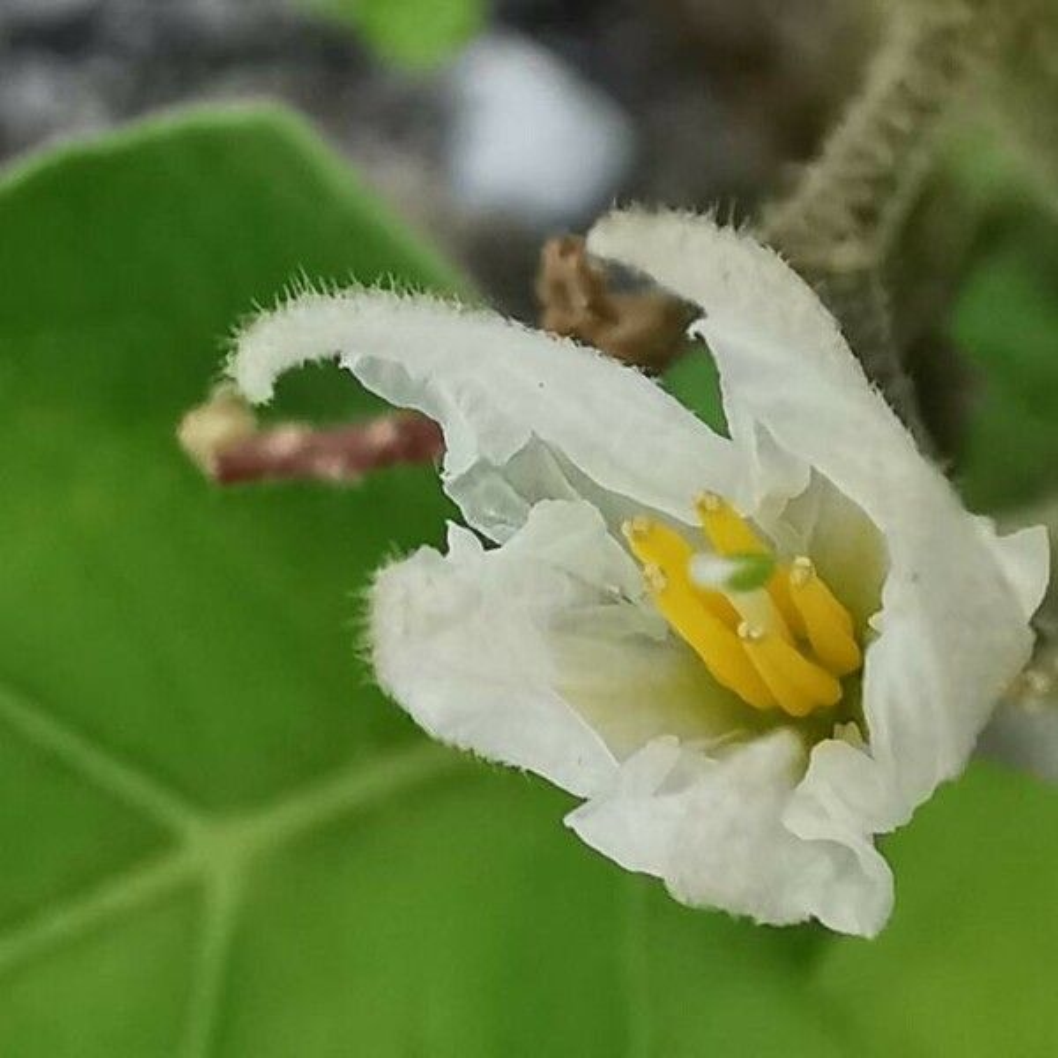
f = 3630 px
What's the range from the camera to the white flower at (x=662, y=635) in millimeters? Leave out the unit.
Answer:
114
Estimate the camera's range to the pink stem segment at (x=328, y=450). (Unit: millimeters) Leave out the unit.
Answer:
120
